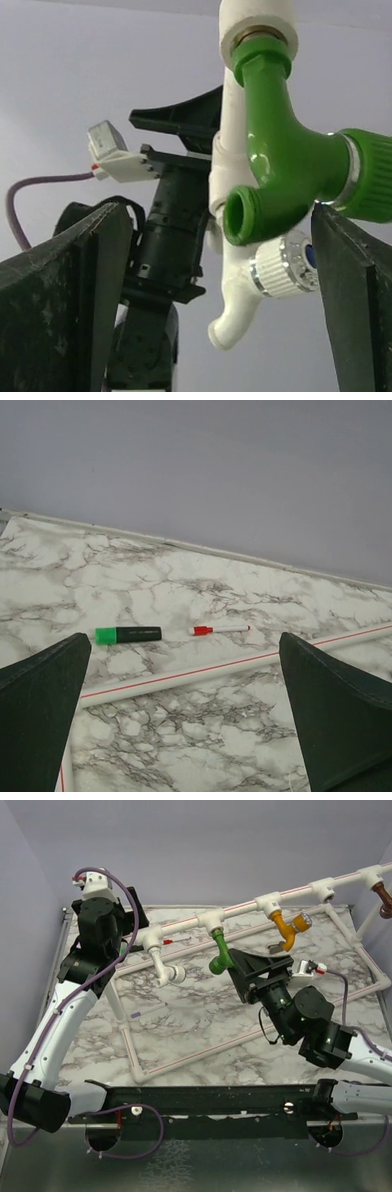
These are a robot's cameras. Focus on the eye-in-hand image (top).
How far does the hand have to reach forward to get level with the green faucet at <289, 154>?

18 millimetres

Is the green faucet at <289, 154> left or right of the robot hand?

Right

